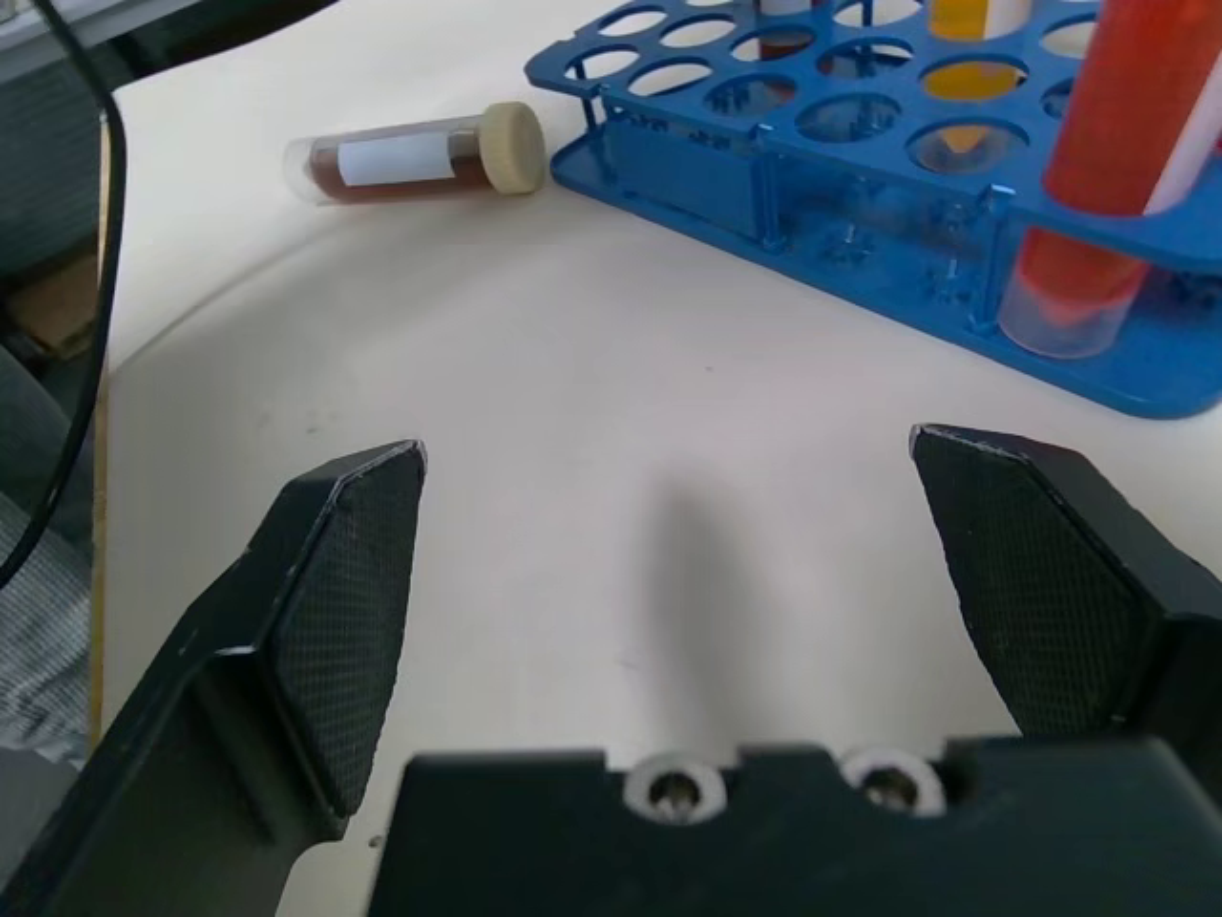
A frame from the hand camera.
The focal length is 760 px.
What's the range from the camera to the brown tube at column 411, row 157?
28.6 centimetres
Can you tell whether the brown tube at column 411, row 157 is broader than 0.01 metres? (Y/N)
Y
